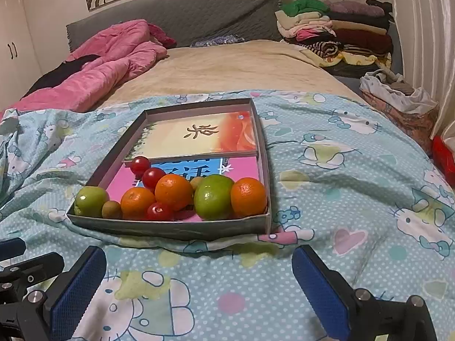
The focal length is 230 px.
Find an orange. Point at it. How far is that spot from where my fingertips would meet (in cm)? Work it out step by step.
Where the fingertips would meet: at (202, 244), depth ~ 12.9 cm
Orange: at (248, 196), depth ~ 18.7 cm
Ahead = object depth - fingertip depth = 18.7 - 12.9 = 5.8 cm
Right of the fingertips ~ 3.9 cm
Down from the fingertips ~ -2.4 cm
Total distance = sqrt(ahead**2 + right**2 + down**2) = sqrt(5.8**2 + 3.9**2 + (-2.4)**2) = 7.4 cm
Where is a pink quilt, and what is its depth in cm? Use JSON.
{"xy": [115, 64], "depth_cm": 86.2}
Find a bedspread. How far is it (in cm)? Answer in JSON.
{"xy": [350, 189], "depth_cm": 23.1}
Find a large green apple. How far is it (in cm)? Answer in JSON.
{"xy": [213, 197], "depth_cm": 21.1}
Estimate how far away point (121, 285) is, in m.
0.194
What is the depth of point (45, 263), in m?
0.133
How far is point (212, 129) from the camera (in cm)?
37.0
